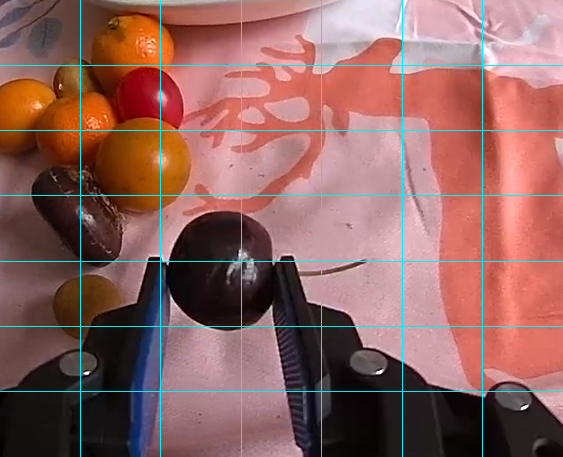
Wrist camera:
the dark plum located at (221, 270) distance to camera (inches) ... 4.5
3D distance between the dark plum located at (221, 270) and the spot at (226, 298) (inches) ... 0.3
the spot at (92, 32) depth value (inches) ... 10.2
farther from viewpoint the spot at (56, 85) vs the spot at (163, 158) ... spot at (56, 85)
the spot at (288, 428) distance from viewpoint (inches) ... 5.6
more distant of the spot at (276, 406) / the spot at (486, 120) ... spot at (486, 120)
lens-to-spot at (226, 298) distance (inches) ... 4.5
